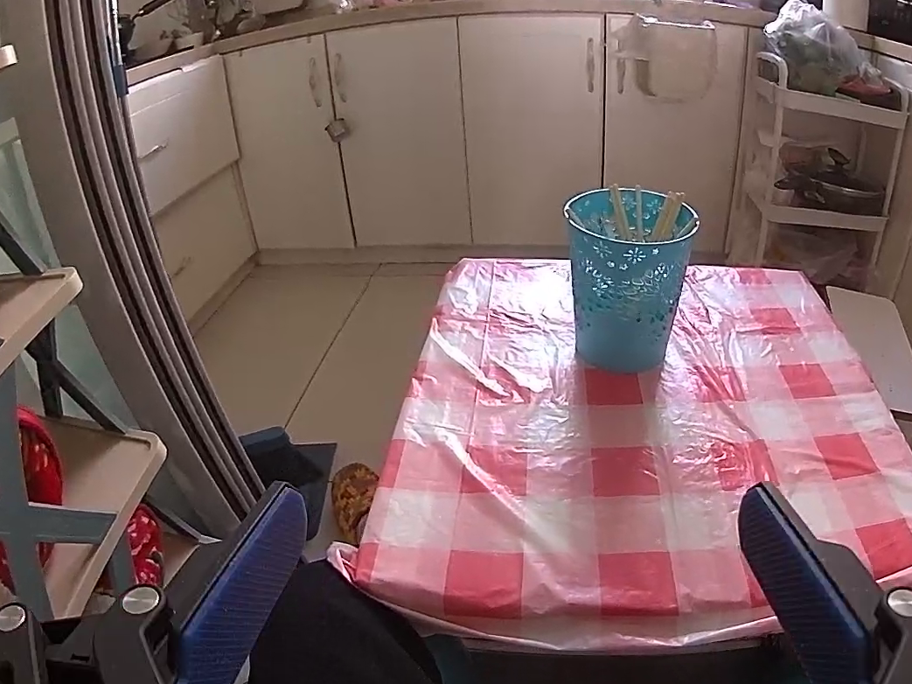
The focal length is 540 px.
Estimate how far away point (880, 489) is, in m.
0.391
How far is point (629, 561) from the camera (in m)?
0.370
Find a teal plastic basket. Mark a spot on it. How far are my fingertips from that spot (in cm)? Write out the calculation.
Where the fingertips would meet: pixel (518, 475), depth ~ 13.1 cm
Teal plastic basket: pixel (627, 286), depth ~ 48.0 cm
Forward = object depth - fingertip depth = 48.0 - 13.1 = 34.9 cm
Right of the fingertips ~ 9.8 cm
Down from the fingertips ~ -7.9 cm
Distance = sqrt(forward**2 + right**2 + down**2) = sqrt(34.9**2 + 9.8**2 + (-7.9)**2) = 37.1 cm
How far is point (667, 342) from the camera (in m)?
0.560
